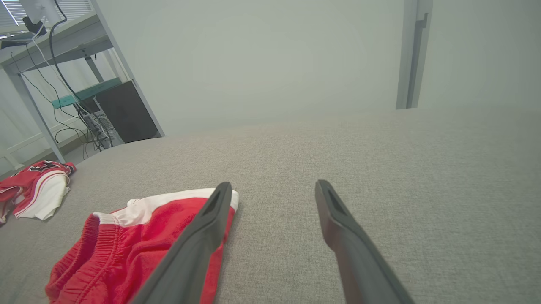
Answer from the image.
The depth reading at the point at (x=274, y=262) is 19 cm.
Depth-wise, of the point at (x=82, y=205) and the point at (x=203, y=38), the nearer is the point at (x=82, y=205).
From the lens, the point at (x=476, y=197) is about 20 cm away.
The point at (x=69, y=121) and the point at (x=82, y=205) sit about 237 cm from each other.
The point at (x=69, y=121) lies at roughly 197 cm from the camera.
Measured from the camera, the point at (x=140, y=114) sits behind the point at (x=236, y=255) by 155 cm.
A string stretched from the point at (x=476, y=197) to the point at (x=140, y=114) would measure 210 cm.
